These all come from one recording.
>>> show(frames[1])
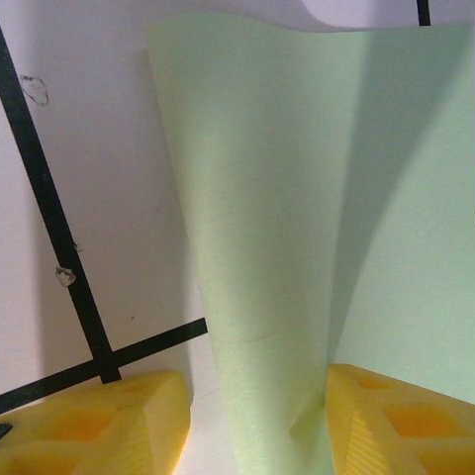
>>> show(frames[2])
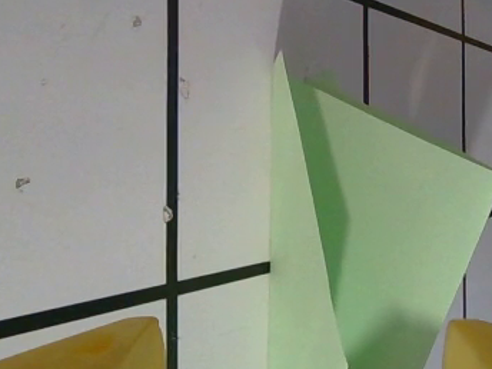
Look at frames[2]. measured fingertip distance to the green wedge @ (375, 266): 6.1 cm
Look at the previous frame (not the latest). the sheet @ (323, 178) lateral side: Right
